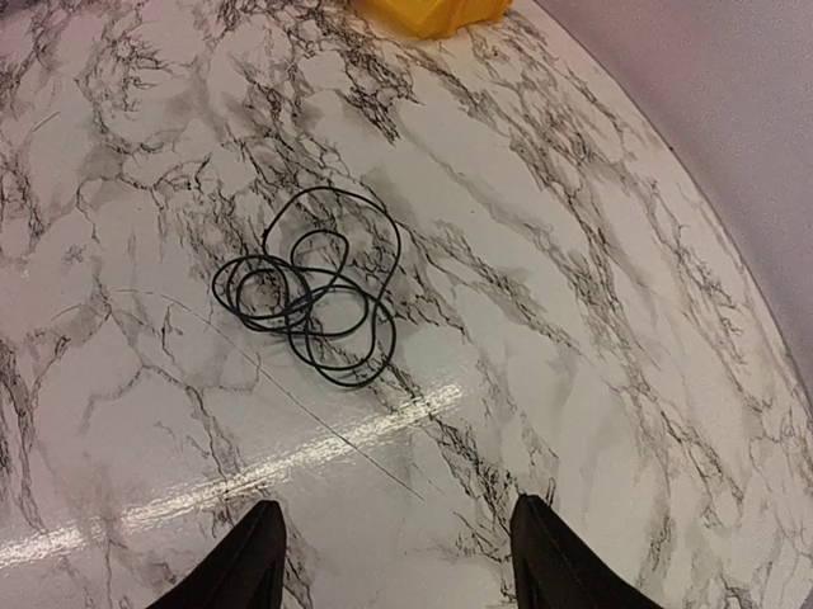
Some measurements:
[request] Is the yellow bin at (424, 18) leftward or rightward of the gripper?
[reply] Right.
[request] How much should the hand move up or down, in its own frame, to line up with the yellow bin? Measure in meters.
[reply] Jog 0.168 m up.
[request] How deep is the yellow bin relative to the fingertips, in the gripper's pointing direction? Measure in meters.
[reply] I'd say 0.350 m.
